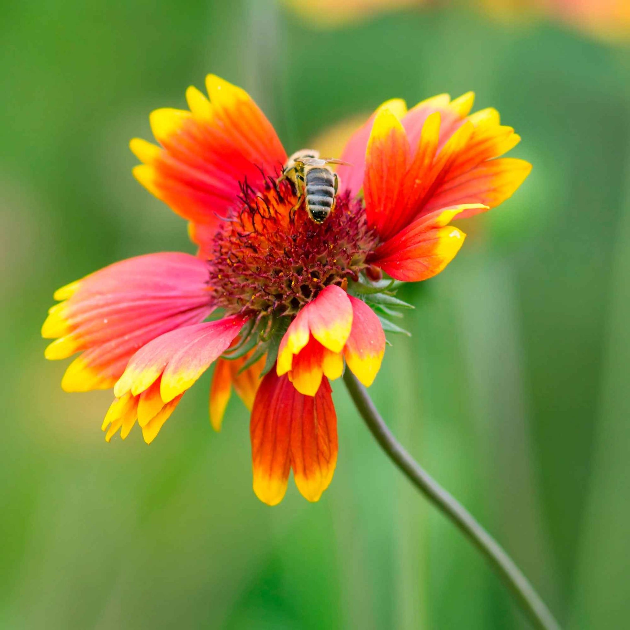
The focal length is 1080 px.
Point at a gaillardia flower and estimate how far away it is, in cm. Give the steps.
Pixel: (276, 271)
Endpoints: (64, 388), (491, 109)
Size in the image = √((491 - 64)² + (388 - 109)²) = 510 px
Actual size ≈ 7.9 cm
Distance from the camera = focal length × actual size / size in the image = 1080 × 7.9 / 510 = 16.7 cm
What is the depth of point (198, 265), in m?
0.190
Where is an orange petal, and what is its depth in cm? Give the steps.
Pixel: (207, 153)
Endpoints: (163, 199), (255, 104)
Size in the image = √((255 - 163)² + (199 - 104)²) = 132 px
Actual size ≈ 2.3 cm
Distance from the camera = focal length × actual size / size in the image = 1080 × 2.3 / 132 = 18.8 cm
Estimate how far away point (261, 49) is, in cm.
21.9
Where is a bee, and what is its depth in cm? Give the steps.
Pixel: (313, 182)
Endpoints: (302, 149), (326, 219)
Size in the image = √((326 - 302)² + (219 - 149)²) = 74 px
Actual size ≈ 1.1 cm
Distance from the camera = focal length × actual size / size in the image = 1080 × 1.1 / 74 = 16.1 cm
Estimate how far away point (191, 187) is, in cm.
19.1
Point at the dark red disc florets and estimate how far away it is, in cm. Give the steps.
Pixel: (285, 251)
Endpoints: (210, 275), (365, 225)
Size in the image = √((365 - 210)² + (275 - 225)²) = 163 px
Actual size ≈ 2.6 cm
Distance from the camera = focal length × actual size / size in the image = 1080 × 2.6 / 163 = 17.2 cm
